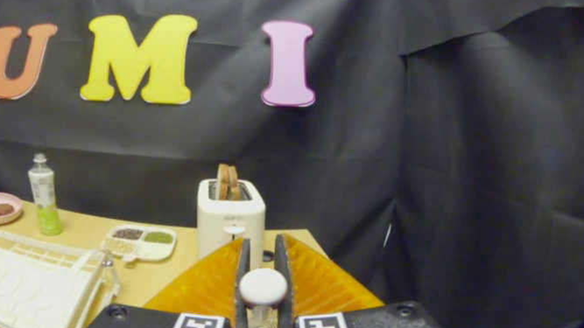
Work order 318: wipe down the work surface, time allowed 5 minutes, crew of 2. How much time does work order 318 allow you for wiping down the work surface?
Work order 318 allows 5 minutes.
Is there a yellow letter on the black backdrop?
Yes, there is a yellow letter M on it.
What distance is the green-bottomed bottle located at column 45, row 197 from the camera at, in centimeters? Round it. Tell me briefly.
About 44 centimetres from the camera.
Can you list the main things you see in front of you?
Toaster with bread, bottle, divided dish, white rack, table, colourful letters, black cloth
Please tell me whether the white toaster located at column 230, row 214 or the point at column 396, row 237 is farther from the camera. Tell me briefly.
The point at column 396, row 237, by depth.
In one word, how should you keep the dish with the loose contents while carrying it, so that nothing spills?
Level
